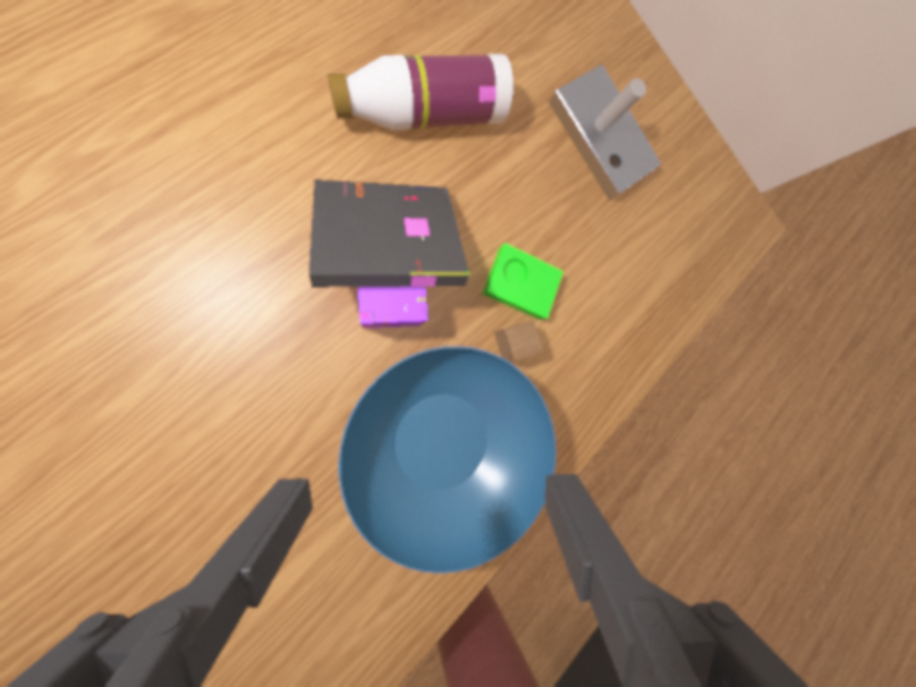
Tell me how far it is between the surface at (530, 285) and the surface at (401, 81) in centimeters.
20 cm

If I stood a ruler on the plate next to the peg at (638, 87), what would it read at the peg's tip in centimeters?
5 cm

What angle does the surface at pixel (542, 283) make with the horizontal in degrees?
0 degrees

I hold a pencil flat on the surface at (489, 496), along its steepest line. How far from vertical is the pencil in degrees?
51 degrees

